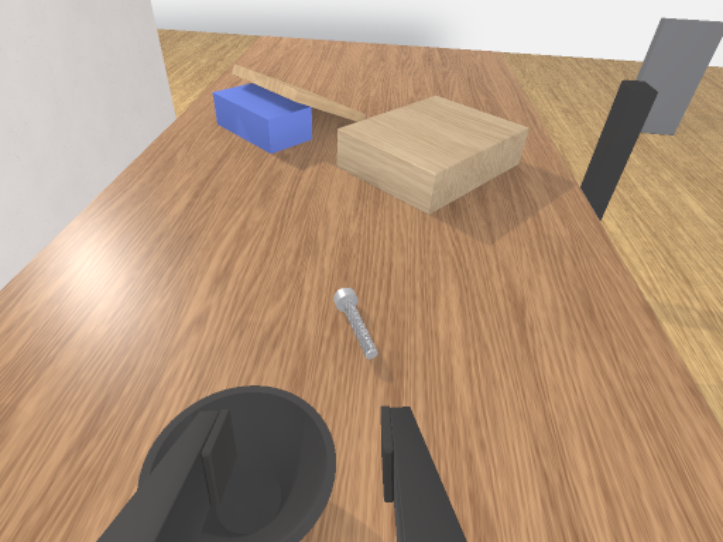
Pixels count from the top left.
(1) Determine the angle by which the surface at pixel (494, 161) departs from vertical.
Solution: 0°
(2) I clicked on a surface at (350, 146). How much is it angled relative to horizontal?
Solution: 90°
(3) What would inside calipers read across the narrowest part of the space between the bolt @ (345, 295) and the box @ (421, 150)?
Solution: 16.4 centimetres
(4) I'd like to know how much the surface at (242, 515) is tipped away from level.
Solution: 0°
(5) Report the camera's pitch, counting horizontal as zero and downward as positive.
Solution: 40°
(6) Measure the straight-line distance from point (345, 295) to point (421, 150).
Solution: 22.7 centimetres
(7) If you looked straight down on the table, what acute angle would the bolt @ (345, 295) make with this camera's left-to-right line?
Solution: 70°
